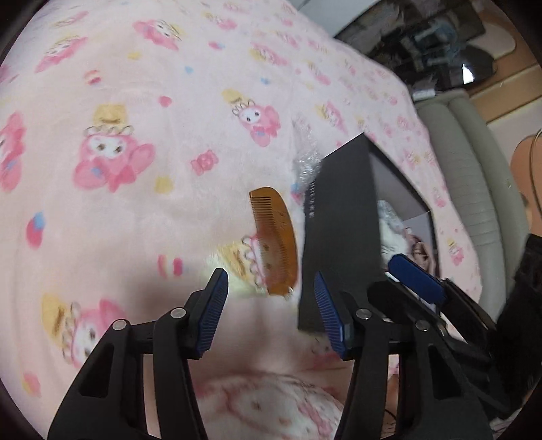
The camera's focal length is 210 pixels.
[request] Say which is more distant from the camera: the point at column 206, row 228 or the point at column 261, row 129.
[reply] The point at column 261, row 129
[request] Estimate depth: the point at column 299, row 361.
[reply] 20.1 centimetres
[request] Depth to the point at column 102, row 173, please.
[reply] 14.1 centimetres
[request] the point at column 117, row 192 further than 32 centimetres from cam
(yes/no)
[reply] No
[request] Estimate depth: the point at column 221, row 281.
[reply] 10.7 centimetres
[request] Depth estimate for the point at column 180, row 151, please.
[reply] 19.2 centimetres
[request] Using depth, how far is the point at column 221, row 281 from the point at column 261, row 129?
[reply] 22.7 centimetres
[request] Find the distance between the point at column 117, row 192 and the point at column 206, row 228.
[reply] 9.4 centimetres
